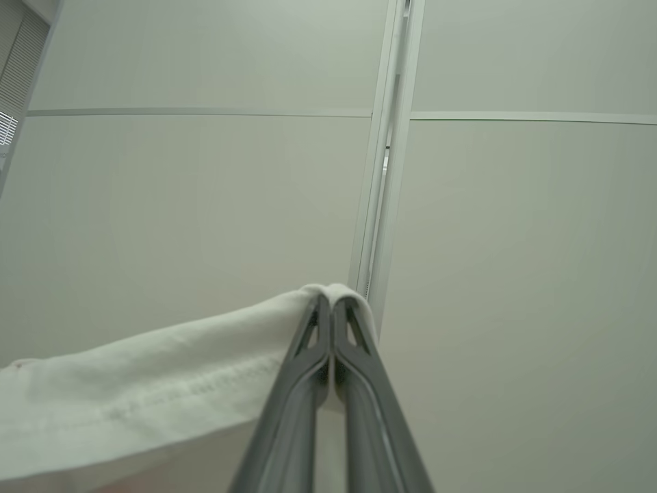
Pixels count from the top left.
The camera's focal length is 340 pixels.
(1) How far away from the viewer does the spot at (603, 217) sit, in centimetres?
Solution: 56.6 centimetres
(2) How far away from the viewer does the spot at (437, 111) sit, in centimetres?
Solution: 68.4 centimetres
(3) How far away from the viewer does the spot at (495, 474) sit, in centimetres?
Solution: 51.6 centimetres
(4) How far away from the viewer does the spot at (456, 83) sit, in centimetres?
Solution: 68.9 centimetres
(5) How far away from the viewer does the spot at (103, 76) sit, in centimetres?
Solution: 81.9 centimetres
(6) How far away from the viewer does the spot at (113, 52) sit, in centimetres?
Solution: 83.1 centimetres
